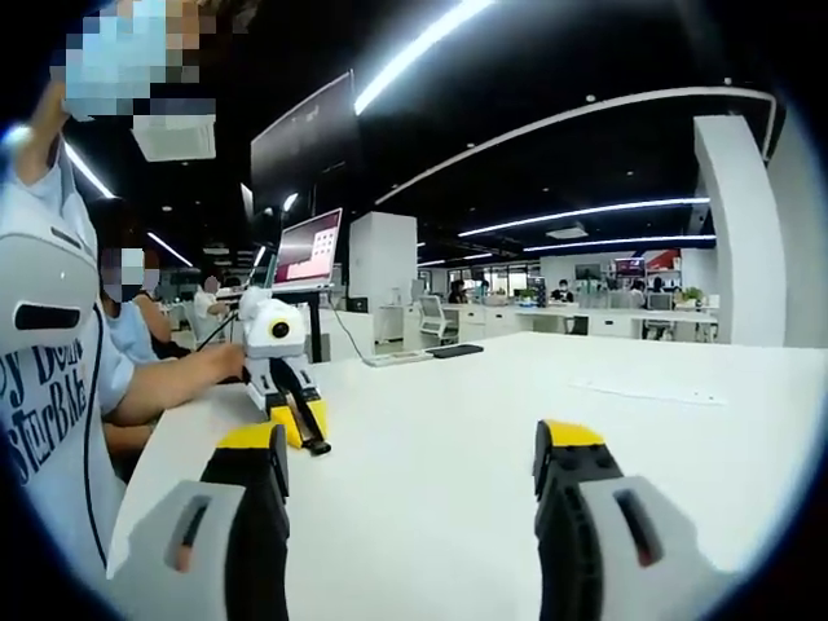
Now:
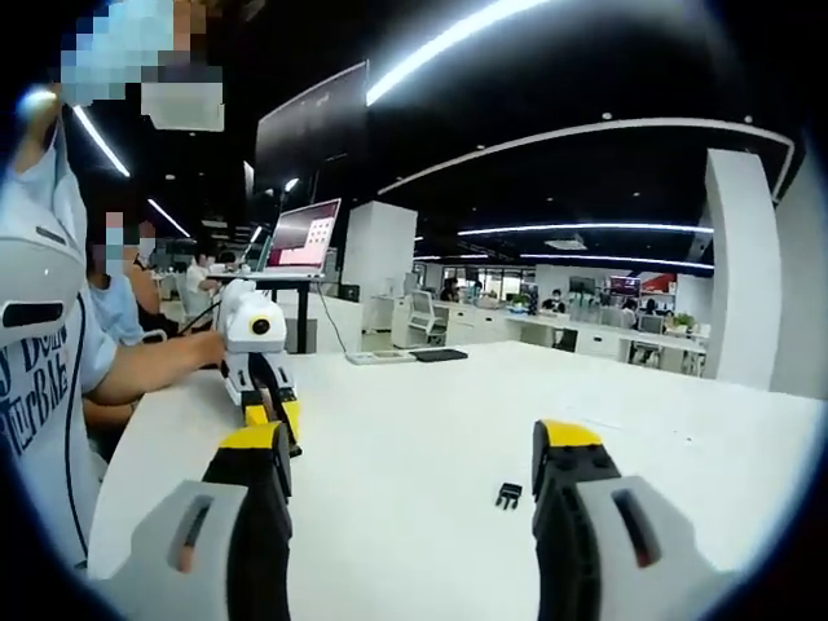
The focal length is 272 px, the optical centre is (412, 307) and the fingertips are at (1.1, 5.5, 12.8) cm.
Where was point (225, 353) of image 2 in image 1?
[246, 360]
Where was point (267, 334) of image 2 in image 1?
[287, 337]
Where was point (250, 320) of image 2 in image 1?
[269, 324]
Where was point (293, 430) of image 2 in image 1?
[319, 427]
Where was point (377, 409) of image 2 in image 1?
[400, 403]
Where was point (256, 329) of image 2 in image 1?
[276, 332]
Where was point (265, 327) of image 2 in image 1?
[285, 330]
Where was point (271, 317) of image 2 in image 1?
[290, 320]
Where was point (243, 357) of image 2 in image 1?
[264, 363]
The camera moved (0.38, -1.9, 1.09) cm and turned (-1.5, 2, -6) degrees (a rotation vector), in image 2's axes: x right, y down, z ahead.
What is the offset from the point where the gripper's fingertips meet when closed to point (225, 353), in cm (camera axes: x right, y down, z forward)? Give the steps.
Same point in image 1: (246, 360)
Lens distortion: too large to triangulate
Estimated depth ~ 26.3 cm
Right of the camera ~ -22.1 cm
Down from the camera ~ 5.5 cm
Offset = (right, down, depth) - fingertips = (-22.1, 5.5, 26.3) - (1.1, 5.5, 12.8) = (-23.2, 0.0, 13.5) cm
Between the fingers? no
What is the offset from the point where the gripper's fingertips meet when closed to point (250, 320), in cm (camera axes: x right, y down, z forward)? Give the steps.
Same point in image 1: (269, 324)
Lens distortion: too large to triangulate
Estimated depth ~ 26.2 cm
Right of the camera ~ -17.9 cm
Down from the camera ~ 1.4 cm
Offset = (right, down, depth) - fingertips = (-17.9, 1.4, 26.2) - (1.1, 5.5, 12.8) = (-19.0, -4.1, 13.4) cm
Between the fingers? no
